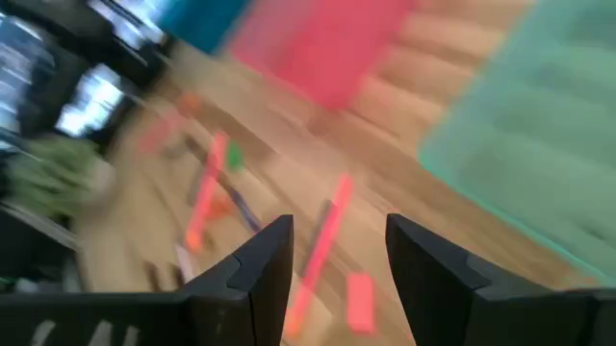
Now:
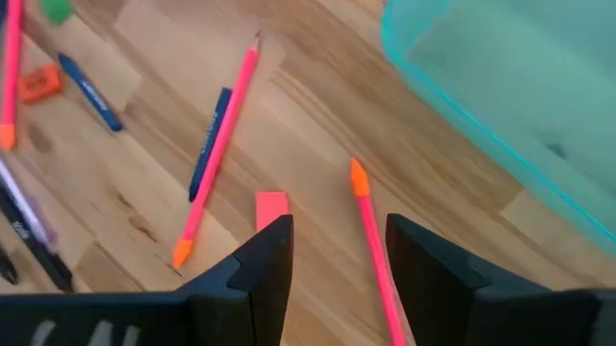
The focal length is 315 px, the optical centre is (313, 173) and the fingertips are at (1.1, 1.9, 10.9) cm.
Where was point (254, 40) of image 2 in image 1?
[347, 172]
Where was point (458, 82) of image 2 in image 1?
[493, 188]
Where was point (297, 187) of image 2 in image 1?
[378, 271]
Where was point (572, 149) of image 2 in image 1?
[607, 233]
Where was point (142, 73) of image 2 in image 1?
[278, 197]
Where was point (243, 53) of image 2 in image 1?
[341, 180]
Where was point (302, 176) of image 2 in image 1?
[381, 262]
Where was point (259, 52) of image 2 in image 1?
[352, 179]
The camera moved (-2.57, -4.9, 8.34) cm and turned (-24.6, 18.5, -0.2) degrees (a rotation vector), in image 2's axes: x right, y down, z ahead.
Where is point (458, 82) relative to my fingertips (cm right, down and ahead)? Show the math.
Match in image 1: (493, 188)
Lens distortion: small
Without the rotation = (493, 188) rotated by (24.6, -18.5, 0.2) degrees = (382, 53)
Parallax in x = 382 - 458 = -76 px
Pixels from centre = 382 - 313 = 69 px
Depth = (focal length * move right - pixels from centre * move ahead) / parallax = (315 * (-2.57) - 69 * 8.34) / (-76) = (-809.55 - 575.46) / (-76) = -1385.01 / (-76) = 18.2 cm
Right of the camera = (x - centre x) * depth / focal length = (458 - 313) * 18.2 / 315 = 8.4 cm
Down from the camera = (y - centre y) * depth / focal length = (82 - 173) * 18.2 / 315 = -5.3 cm
From the fingertips = (right, down, depth) - fingertips = (8.4, -5.3, 18.2) - (1.1, 1.9, 10.9) = (7.3, -7.2, 7.3) cm
Would closing now pinch that exact spot? no
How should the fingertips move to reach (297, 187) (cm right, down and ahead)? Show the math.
Match in image 1: (378, 271)
Lens distortion: small
Without the rotation = (378, 271) rotated by (24.6, -18.5, 0.2) degrees = (273, 131)
Parallax in y = 131 - 187 = -56 px
Pixels from centre = 131 - 173 = -42 px
Depth = (focal length * move down - pixels from centre * move ahead) / parallax = (315 * (-4.9) - (-42) * 8.34) / (-56) = (-1543.5 - (-350.28)) / (-56) = -1193.22 / (-56) = 21.3 cm
Right of the camera = (x - centre x) * depth / focal length = (297 - 313) * 21.3 / 315 = -1.1 cm
Down from the camera = (y - centre y) * depth / focal length = (187 - 173) * 21.3 / 315 = 0.9 cm
From the fingertips = (right, down, depth) - fingertips = (-1.1, 0.9, 21.3) - (1.1, 1.9, 10.9) = (-2.2, -1.0, 10.4) cm
Would closing now pinch that exact spot? no
